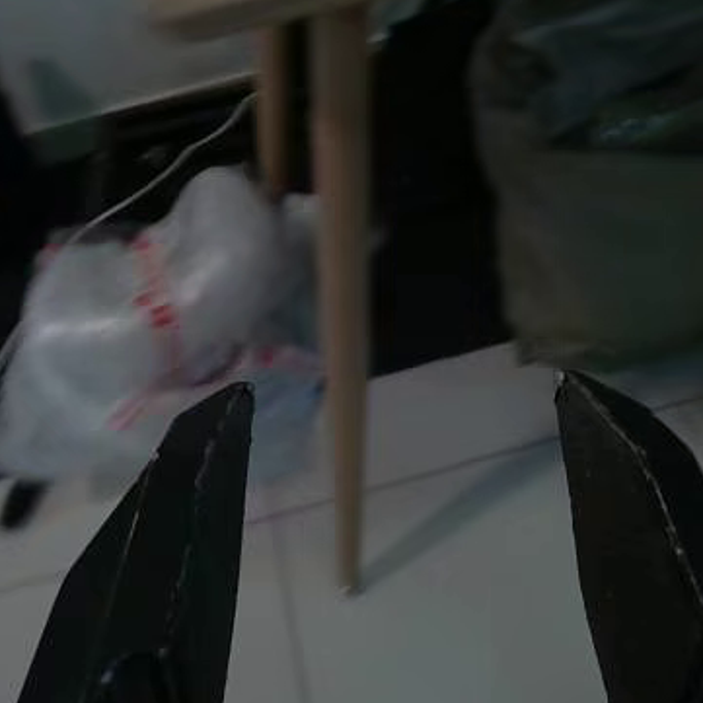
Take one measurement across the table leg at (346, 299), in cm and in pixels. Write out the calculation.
True size ~ 4.0 cm
Edges: (321, 299), (367, 299)
Size in pixels = 367 - 321 = 46 px
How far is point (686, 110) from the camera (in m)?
0.816
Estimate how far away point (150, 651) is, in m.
0.066
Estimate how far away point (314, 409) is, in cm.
105.9
